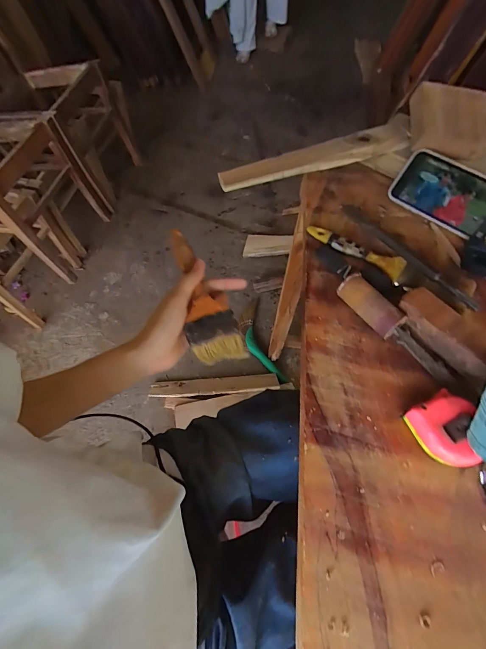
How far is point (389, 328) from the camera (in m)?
0.355
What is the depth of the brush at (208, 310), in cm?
37.1
